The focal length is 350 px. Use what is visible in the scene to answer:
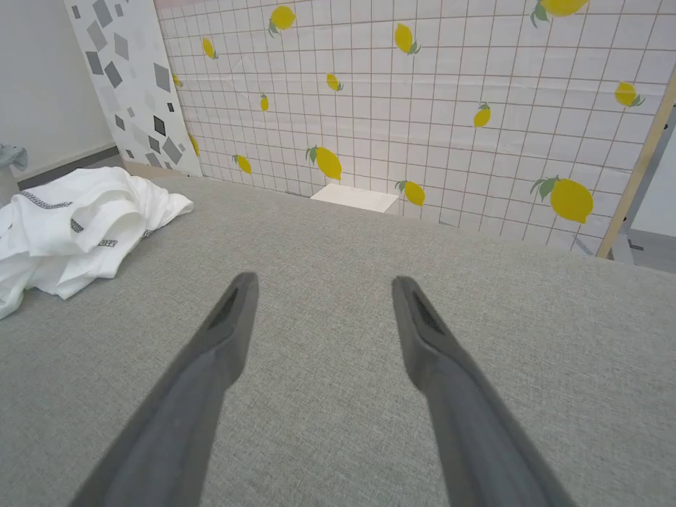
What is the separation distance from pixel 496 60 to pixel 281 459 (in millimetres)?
776

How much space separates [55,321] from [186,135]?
1.121 m

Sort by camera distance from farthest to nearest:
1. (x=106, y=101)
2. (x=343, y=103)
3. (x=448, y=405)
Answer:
(x=106, y=101), (x=343, y=103), (x=448, y=405)

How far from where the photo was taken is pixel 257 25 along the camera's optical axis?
0.879 metres

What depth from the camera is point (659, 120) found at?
2.022 ft

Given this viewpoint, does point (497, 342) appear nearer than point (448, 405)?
No

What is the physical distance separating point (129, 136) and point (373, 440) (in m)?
1.657

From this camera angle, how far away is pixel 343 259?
1.071 ft

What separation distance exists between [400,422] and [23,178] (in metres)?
2.111

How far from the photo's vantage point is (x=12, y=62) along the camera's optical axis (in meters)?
1.373

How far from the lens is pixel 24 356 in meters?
0.242

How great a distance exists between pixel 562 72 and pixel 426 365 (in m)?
0.772

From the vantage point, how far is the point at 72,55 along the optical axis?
1542 millimetres

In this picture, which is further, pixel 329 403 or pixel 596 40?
pixel 596 40

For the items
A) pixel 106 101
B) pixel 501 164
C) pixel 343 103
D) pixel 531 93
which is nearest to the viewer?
pixel 531 93

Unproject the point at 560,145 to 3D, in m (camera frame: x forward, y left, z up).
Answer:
(0.709, -0.437, 0.213)

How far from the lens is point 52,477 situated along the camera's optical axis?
0.568 feet

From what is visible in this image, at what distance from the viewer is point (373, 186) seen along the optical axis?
0.968 metres

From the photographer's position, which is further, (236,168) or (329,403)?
(236,168)

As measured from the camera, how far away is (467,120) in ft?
2.520

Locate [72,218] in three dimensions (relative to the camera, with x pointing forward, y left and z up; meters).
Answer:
(0.287, 0.234, 0.031)

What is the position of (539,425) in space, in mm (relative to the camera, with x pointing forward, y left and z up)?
(190, -107, -92)

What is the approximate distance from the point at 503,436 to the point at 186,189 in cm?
53.1
